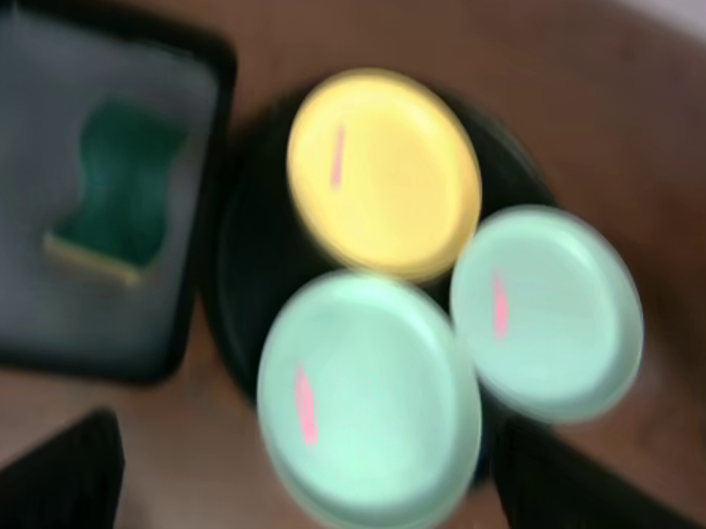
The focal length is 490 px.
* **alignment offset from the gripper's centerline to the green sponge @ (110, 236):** left 13.0 centimetres, down 5.4 centimetres
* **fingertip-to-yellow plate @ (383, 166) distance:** 37.0 centimetres
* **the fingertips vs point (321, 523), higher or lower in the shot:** higher
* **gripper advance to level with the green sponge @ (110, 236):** 22.4 centimetres
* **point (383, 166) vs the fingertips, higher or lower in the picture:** higher
